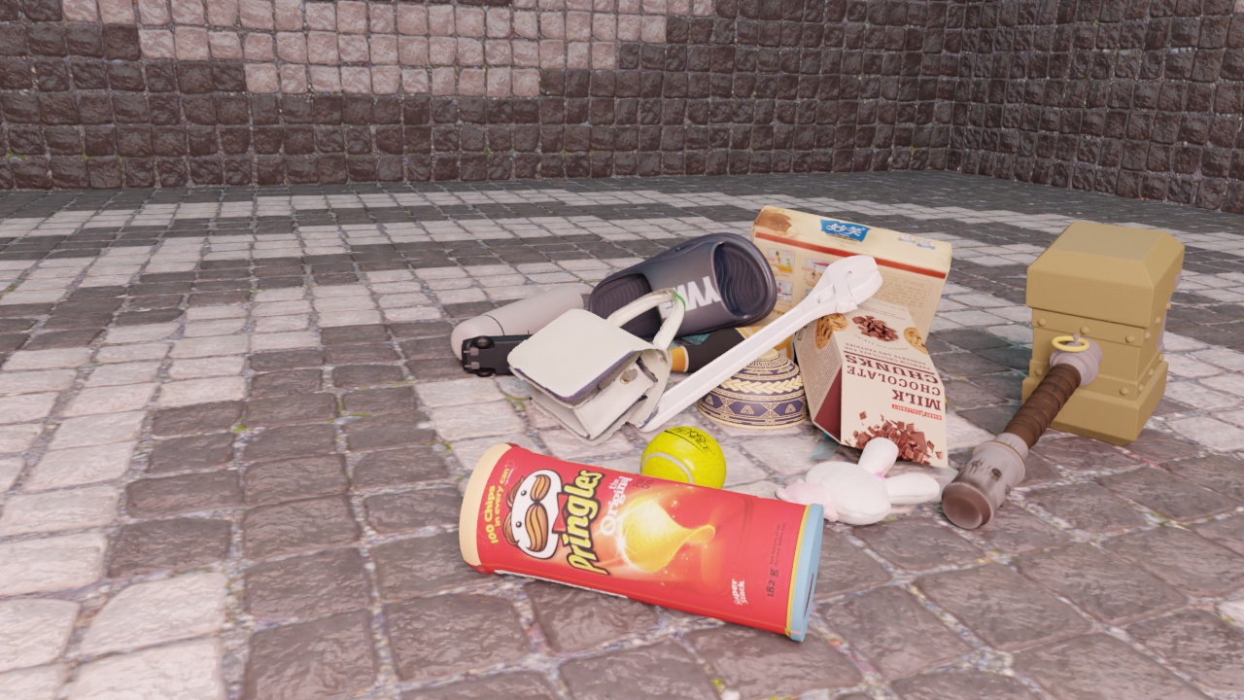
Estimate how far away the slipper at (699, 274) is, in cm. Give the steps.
Edges: (586, 308), (771, 270)
Physical size parallel to the image plane ≈ 21.5 cm
Apparent size = √((771 - 586)² + (308 - 270)²) = 189 px
Focal length ≈ 890 px
Distance from the camera = focal length × physical size / apparent size = 890 × 21.5 / 189 = 101.2 cm
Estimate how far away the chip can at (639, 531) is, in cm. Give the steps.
Edges: (462, 499), (818, 573)
Physical size parallel to the image plane ≈ 22.7 cm
Apparent size = √((818 - 462)² + (573 - 499)²) = 364 px
Distance from the camera = focal length × physical size / apparent size = 890 × 22.7 / 364 = 55.5 cm
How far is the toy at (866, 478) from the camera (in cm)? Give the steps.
Edges: (775, 492), (940, 498)
Physical size parallel to the image plane ≈ 12.6 cm
Apparent size = √((940 - 775)² + (498 - 492)²) = 165 px
Distance from the camera = focal length × physical size / apparent size = 890 × 12.6 / 165 = 68.0 cm
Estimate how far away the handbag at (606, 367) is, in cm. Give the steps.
Edges: (536, 404), (681, 297)
Physical size parallel to the image plane ≈ 17.5 cm
Apparent size = √((681 - 536)² + (404 - 297)²) = 180 px
Distance from the camera = focal length × physical size / apparent size = 890 × 17.5 / 180 = 86.5 cm
